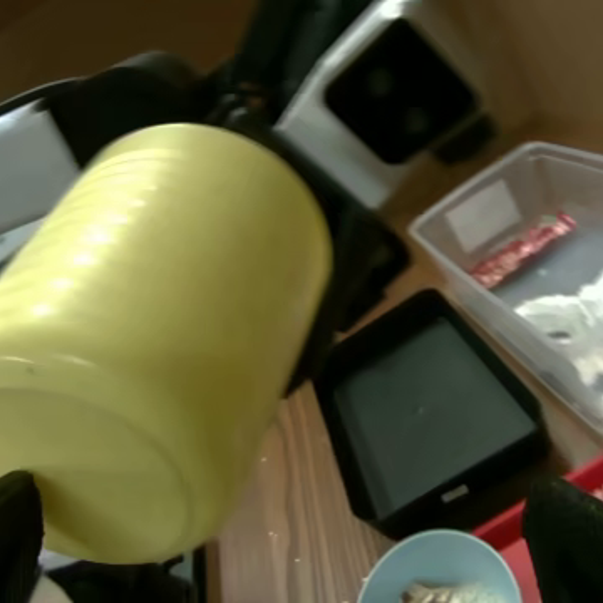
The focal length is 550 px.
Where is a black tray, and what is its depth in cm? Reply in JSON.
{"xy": [431, 411], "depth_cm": 55.4}
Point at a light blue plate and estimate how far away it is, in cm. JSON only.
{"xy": [443, 558], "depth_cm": 40.4}
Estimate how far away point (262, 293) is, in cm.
11.1
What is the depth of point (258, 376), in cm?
10.4
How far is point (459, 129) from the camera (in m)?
0.180
